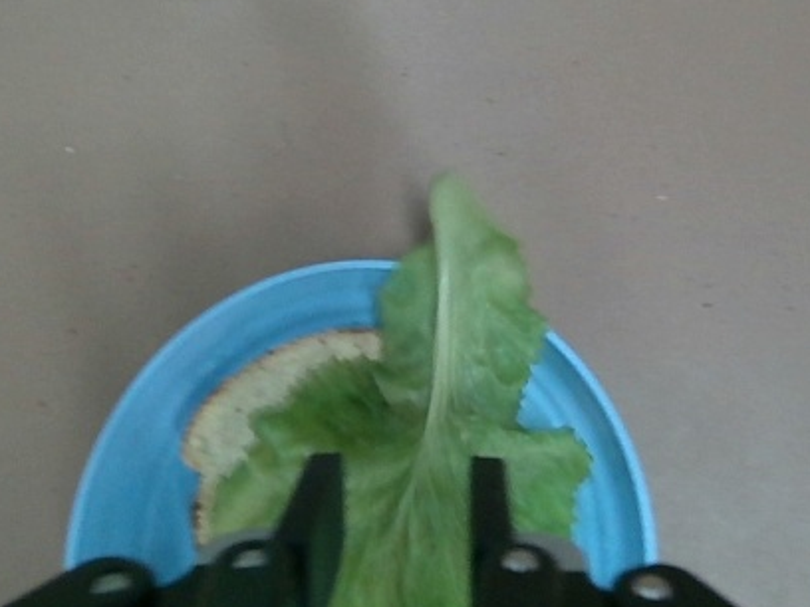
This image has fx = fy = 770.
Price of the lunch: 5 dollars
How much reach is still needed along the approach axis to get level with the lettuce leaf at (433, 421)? 3.5 inches.
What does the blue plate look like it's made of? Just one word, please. Plastic
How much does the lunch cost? The lunch costs 5 dollars.
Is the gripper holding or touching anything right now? It seems to be at a green lettuce leaf, which lies between its two fingers.
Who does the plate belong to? The photo can't tell me that.
